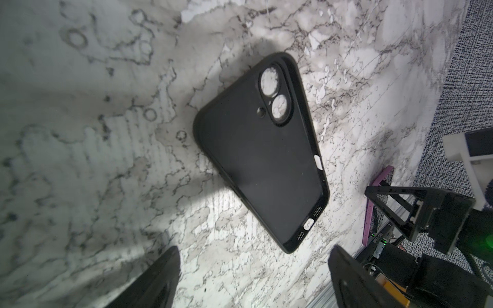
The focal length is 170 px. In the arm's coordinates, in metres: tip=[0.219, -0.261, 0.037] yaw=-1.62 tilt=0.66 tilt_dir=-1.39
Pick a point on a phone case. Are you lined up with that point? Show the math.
Phone case: pixel (262, 152)
Going straight down, the gripper lands at: (223, 225)
Offset right in the image ≈ 0.031 m
Offset up in the image ≈ 0.044 m
Image right, in the arm's axes = (cos(yaw), sin(yaw)) = (cos(-1.62), sin(-1.62)) = (-0.049, -0.999)
Image up, in the arm's axes = (-sin(yaw), cos(yaw)) = (0.999, -0.049)
Move = offset right × image right + offset up × image up = 0.031 × (-0.049, -0.999) + 0.044 × (0.999, -0.049) = (0.042, -0.033) m
Goal = tip + move = (0.219, -0.261) + (0.042, -0.033) = (0.261, -0.294) m
Length of the move = √(0.042² + (-0.033)²) = 0.053 m
Lined up (within 0.02 m)? 0.053 ≥ 0.02, so no
